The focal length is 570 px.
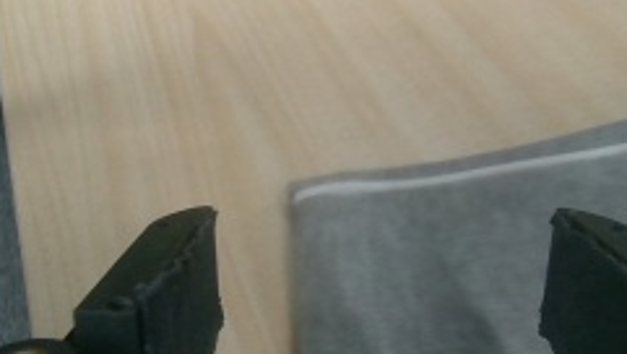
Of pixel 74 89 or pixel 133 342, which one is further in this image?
pixel 74 89

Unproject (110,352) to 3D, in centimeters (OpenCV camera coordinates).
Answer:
(-2.4, 2.1, 6.7)

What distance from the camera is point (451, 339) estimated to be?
5.05 inches

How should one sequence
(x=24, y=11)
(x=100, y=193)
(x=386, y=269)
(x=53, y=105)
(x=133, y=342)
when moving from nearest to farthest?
1. (x=133, y=342)
2. (x=386, y=269)
3. (x=100, y=193)
4. (x=53, y=105)
5. (x=24, y=11)

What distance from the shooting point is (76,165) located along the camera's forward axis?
0.559 ft

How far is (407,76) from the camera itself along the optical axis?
0.589 feet

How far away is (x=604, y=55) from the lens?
0.177m

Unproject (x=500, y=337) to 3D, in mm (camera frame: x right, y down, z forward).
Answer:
(43, 37, 127)

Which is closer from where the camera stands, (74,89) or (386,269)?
(386,269)

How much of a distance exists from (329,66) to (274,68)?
0.70 inches

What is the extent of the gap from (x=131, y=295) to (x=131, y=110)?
0.407ft

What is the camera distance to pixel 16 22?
0.707 ft

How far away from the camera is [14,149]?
0.177 m

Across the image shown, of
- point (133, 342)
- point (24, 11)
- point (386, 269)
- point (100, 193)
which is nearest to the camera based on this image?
point (133, 342)

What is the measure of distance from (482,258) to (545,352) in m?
0.026

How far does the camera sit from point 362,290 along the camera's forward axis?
13.8 centimetres

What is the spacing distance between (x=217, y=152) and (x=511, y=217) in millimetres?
85

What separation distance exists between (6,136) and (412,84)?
0.129 metres

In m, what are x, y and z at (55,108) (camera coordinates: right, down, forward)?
(-0.083, -0.022, 0.186)

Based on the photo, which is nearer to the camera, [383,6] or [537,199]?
[537,199]

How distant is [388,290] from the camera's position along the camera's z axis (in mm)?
137

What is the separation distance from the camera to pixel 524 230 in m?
0.143
